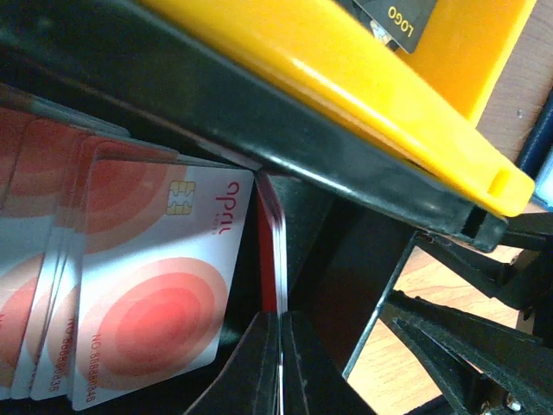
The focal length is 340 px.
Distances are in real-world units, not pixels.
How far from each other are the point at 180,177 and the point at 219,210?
1.7 centimetres

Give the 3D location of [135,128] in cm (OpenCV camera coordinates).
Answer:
(-3.9, -2.2, 9.4)

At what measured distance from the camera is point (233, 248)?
0.392ft

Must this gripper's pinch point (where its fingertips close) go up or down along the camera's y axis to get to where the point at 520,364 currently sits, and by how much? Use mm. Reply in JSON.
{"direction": "down", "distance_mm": 19}

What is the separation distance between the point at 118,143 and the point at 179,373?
0.272 ft

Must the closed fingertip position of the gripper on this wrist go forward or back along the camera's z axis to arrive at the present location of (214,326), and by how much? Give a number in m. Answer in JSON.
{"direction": "forward", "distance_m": 0.030}

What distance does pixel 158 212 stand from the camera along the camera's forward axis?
0.10m

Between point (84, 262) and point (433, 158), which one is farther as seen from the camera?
point (84, 262)

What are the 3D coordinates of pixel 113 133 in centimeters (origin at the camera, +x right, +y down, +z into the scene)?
(-4.3, -2.0, 9.1)

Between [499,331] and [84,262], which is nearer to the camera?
[84,262]

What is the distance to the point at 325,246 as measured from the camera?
150mm

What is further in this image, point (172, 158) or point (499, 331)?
point (499, 331)

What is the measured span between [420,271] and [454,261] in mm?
33

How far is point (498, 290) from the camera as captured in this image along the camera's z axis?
18.3 centimetres

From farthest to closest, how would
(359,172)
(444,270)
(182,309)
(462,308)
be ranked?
(462,308) → (444,270) → (182,309) → (359,172)

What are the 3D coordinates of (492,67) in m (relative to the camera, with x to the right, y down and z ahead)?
(0.074, -0.048, 0.114)

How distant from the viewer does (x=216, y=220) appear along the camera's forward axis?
0.11m

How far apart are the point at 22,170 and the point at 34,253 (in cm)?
2.2

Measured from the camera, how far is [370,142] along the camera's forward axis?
0.06 meters

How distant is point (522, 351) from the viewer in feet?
0.39

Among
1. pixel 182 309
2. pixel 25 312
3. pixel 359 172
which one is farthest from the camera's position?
pixel 182 309

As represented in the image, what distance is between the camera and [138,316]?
0.11m

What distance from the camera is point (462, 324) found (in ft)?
0.43

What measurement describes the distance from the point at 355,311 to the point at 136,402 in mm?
84

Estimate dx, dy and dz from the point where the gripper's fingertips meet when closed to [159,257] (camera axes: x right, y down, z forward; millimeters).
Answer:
(-37, -20, 9)

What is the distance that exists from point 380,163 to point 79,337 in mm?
96

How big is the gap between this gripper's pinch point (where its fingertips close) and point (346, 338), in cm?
5.1
